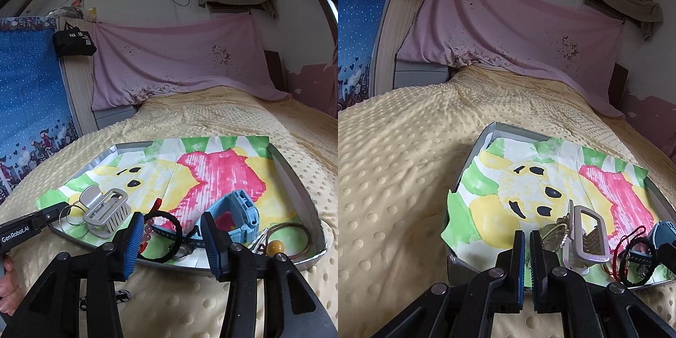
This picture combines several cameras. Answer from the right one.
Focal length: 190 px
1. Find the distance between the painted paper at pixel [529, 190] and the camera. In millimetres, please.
~222 millimetres.
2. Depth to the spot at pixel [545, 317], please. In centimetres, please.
~9.6 centimetres.
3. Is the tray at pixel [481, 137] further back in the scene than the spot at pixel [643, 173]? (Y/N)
N.
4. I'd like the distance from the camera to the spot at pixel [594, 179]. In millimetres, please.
~291 millimetres.
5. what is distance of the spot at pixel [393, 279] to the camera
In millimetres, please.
~95 millimetres.
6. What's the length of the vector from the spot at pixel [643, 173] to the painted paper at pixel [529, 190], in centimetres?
~28.6 centimetres.
